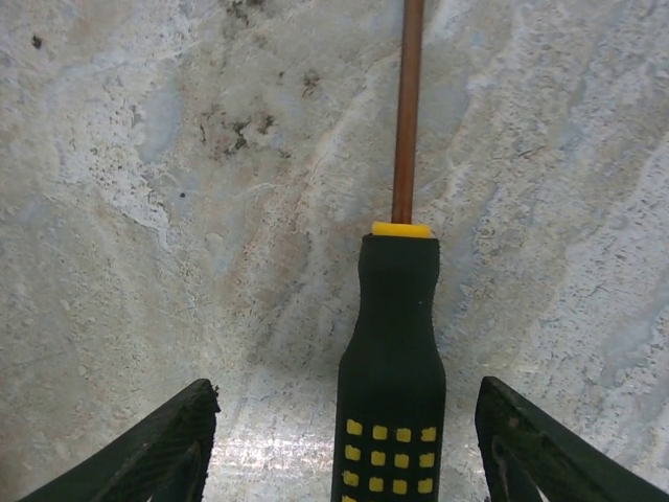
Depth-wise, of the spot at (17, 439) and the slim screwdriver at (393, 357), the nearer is the slim screwdriver at (393, 357).
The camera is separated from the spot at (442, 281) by 10.6 centimetres.
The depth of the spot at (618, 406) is 10.6 centimetres.
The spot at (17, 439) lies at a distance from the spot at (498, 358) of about 13.9 centimetres.
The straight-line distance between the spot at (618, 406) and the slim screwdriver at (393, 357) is 6.7 centimetres.
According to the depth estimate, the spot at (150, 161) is 10.9 centimetres from the camera.
